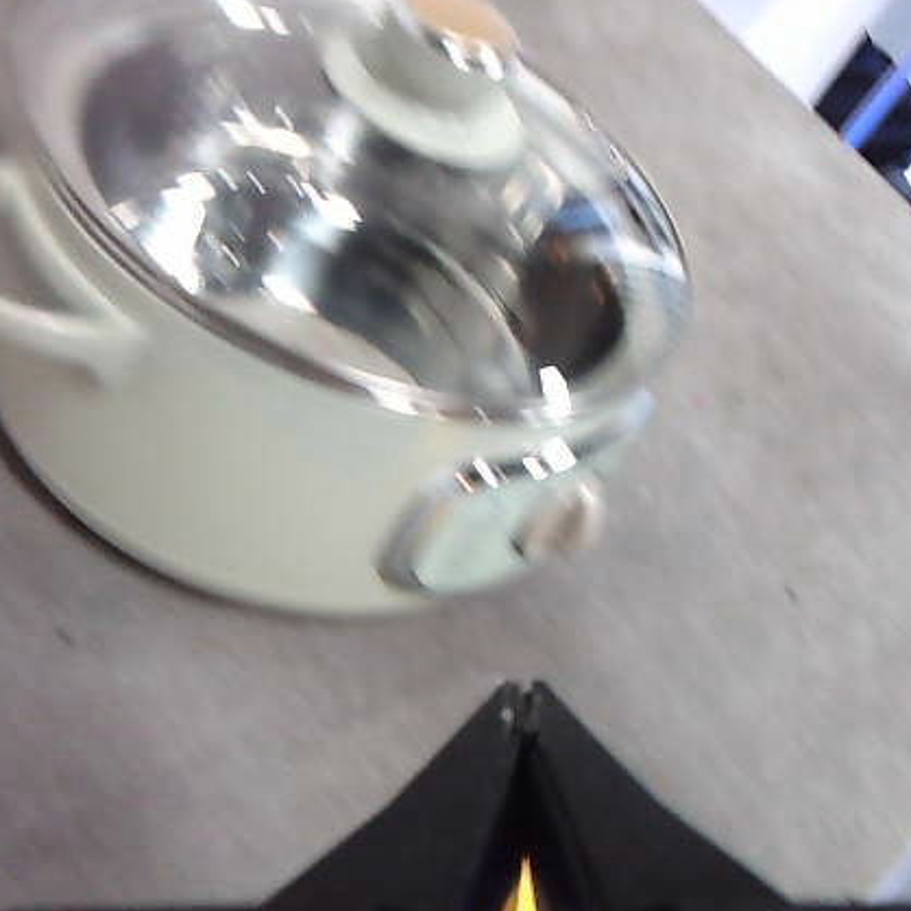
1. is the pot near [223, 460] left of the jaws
yes
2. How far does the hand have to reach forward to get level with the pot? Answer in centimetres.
17.4 cm
